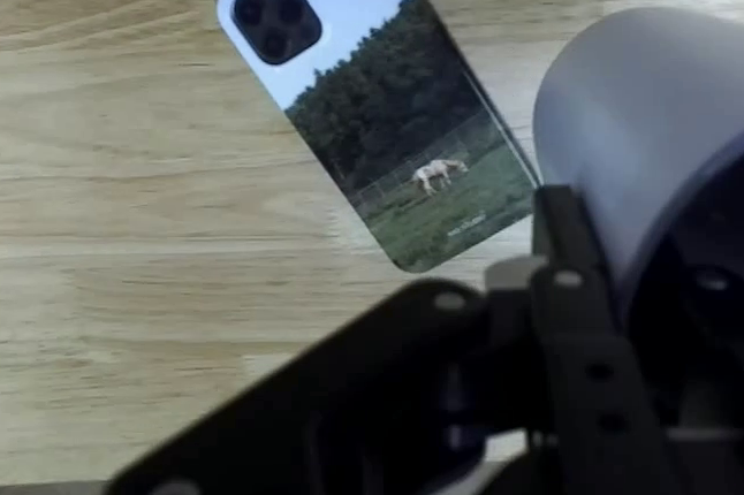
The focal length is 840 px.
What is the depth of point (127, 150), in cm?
36.4
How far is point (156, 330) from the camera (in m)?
0.398
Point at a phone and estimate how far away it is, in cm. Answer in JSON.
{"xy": [328, 20], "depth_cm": 33.3}
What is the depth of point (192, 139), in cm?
36.2
